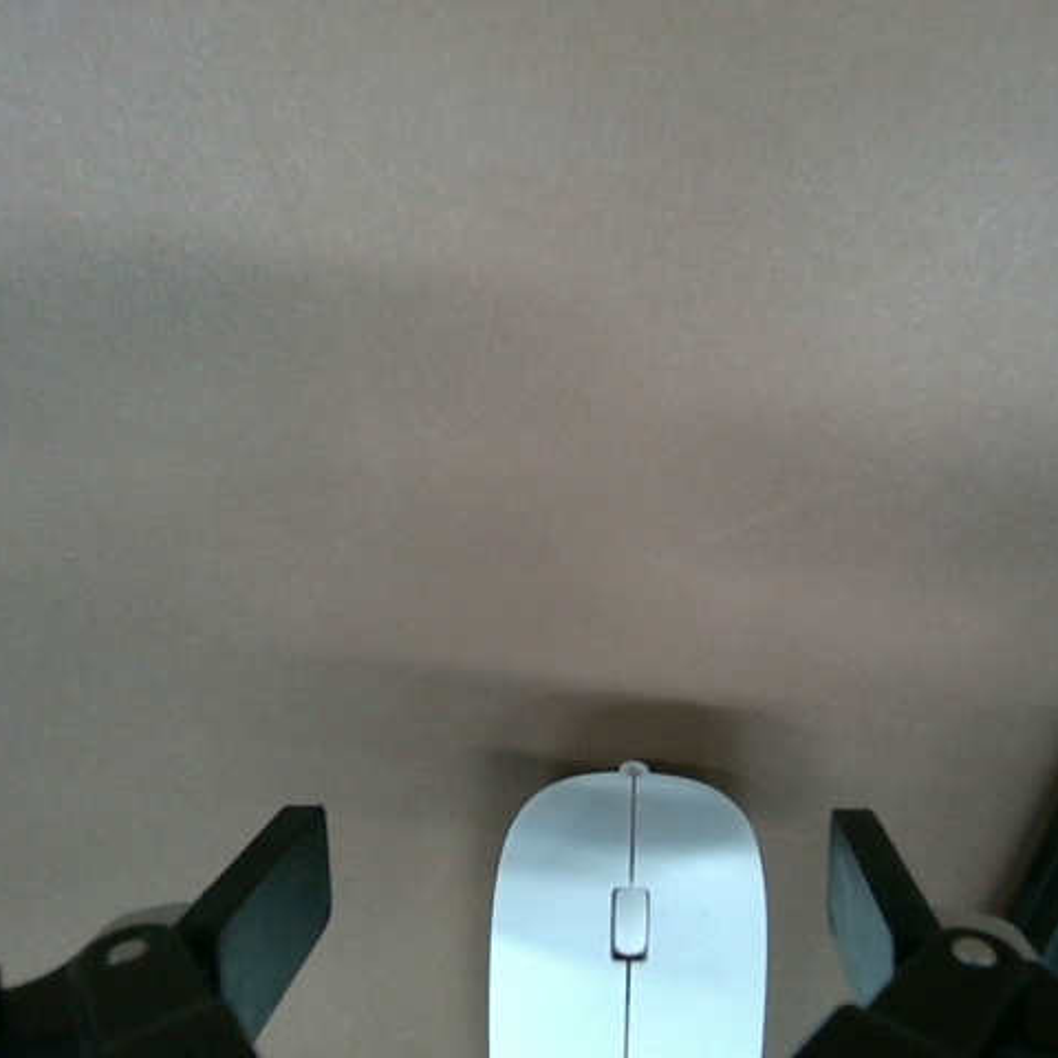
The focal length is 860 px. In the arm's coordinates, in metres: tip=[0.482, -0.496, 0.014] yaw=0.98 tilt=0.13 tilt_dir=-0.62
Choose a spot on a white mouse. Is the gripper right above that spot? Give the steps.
White mouse: at (627, 924)
Where the gripper would land: (579, 857)
Error right in the picture ≈ 0.009 m
Error up in the picture ≈ -0.013 m
Picture right, in the arm's axes = (cos(yaw), sin(yaw)) = (cos(0.98), sin(0.98)) = (0.557, 0.830)
Picture up, in the arm's axes = (-sin(yaw), cos(yaw)) = (-0.830, 0.557)
Move = error right * picture right + error up * picture up = 0.009 * (0.557, 0.830) + (-0.013) * (-0.830, 0.557) = (0.016, 0.000) m
New position = tip + move = (0.482, -0.496) + (0.016, 0.000) = (0.498, -0.496) m
Distance to move = sqrt(0.016^2 + 0.000^2) = 0.016 m
Lined up (within 0.02 m)? 0.016 < 0.02, so yes
